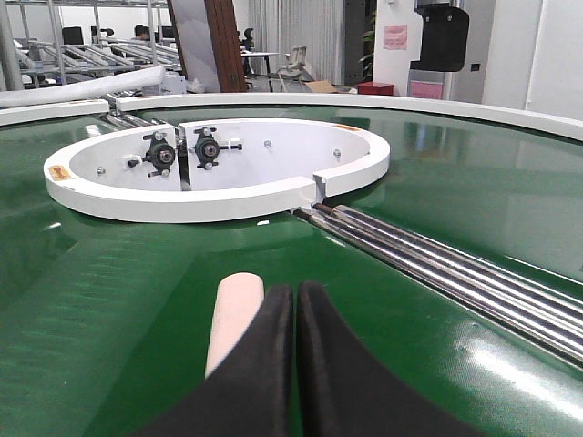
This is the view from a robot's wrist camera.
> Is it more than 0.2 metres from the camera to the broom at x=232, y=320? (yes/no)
Yes
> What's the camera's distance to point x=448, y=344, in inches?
15.1 inches
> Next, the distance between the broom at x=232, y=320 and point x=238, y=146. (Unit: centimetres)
85.8 centimetres
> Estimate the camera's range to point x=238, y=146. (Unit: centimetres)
114.6 centimetres
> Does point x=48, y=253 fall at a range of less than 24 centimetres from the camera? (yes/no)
No
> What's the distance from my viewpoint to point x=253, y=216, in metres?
0.633 metres
